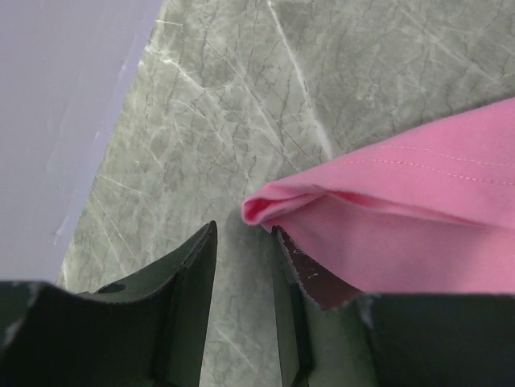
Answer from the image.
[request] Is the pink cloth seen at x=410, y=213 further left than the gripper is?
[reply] no
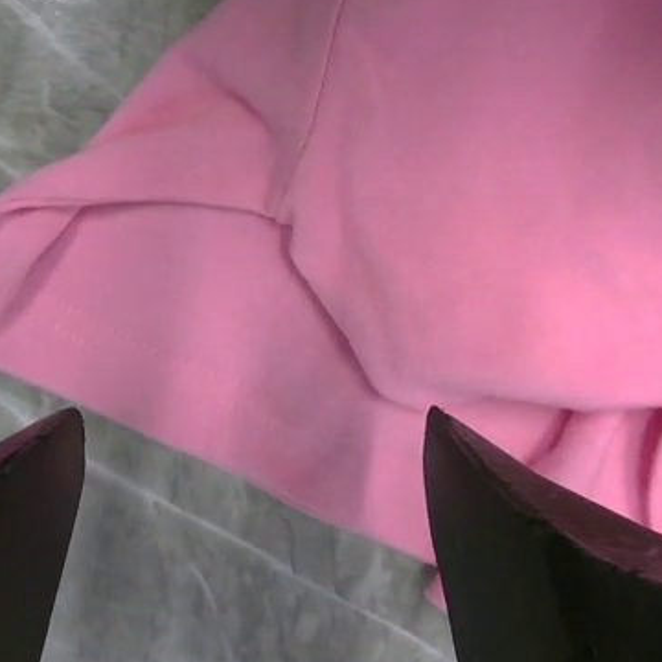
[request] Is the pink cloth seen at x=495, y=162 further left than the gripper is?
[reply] no
